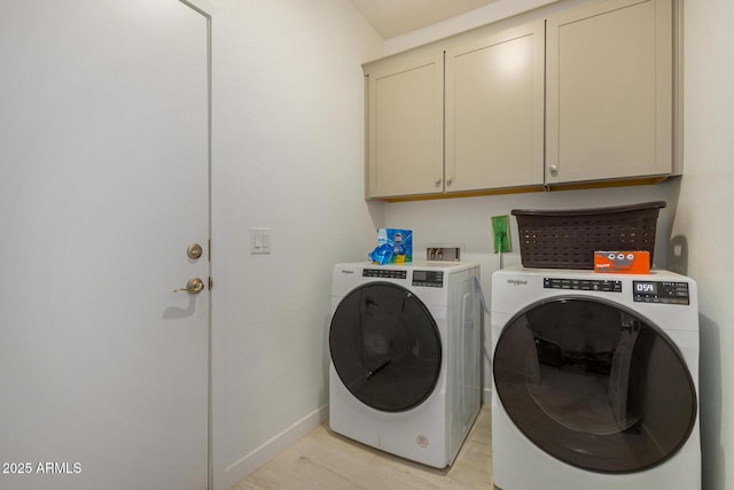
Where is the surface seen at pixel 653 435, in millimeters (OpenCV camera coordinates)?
(928, 617, 1038)

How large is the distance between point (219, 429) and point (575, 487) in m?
1.39

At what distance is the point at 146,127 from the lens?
114 cm

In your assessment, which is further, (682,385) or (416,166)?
(416,166)

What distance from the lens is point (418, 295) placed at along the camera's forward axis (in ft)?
4.83

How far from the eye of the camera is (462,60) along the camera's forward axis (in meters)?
1.91

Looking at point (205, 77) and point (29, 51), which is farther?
point (205, 77)

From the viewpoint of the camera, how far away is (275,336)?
5.28 feet

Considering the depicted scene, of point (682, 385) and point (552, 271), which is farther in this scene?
point (552, 271)

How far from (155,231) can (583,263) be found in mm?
1751

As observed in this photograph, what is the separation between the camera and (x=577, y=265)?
1424mm

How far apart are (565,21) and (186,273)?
2.17 metres

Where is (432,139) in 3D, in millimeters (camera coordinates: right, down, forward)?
(416, -666, 2020)

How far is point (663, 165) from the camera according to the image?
1.47m

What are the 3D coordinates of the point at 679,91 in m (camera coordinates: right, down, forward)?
(1.40, -0.69, 1.43)

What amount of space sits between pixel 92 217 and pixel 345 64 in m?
1.70

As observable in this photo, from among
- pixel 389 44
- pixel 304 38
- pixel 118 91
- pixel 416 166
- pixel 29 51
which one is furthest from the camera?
pixel 389 44

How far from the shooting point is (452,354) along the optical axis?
149 cm

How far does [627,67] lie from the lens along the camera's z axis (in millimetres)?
1522

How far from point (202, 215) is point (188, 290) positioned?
0.31 meters

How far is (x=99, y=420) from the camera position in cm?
103

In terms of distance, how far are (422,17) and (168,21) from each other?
1.73m

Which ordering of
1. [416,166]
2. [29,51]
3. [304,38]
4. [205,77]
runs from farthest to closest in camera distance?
[416,166]
[304,38]
[205,77]
[29,51]
